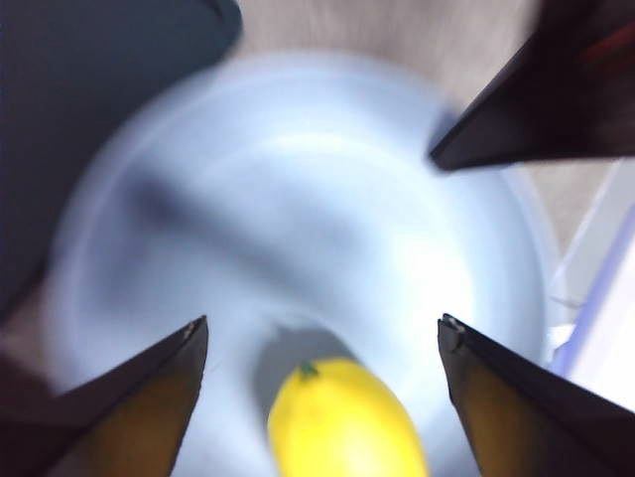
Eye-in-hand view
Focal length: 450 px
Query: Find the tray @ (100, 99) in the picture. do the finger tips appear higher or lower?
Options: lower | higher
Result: lower
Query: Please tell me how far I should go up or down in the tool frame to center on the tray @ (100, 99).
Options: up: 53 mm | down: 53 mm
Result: up: 53 mm
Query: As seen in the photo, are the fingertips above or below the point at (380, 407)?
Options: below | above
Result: above
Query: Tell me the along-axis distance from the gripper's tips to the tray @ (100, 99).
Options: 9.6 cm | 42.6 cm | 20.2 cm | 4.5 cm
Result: 20.2 cm
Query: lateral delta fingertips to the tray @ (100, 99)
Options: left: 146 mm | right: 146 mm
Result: left: 146 mm
